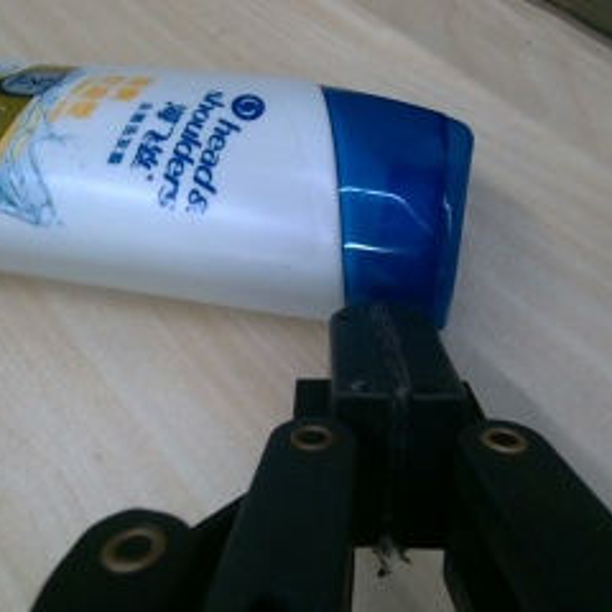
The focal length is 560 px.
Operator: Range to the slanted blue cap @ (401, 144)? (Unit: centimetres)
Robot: About 10.9 centimetres.
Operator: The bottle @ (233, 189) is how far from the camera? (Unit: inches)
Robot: It's roughly 4.4 inches from the lens.
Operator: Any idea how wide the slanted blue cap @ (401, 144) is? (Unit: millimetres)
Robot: About 24 millimetres across.
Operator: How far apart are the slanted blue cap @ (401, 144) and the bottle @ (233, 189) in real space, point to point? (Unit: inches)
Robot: approx 1.4 inches
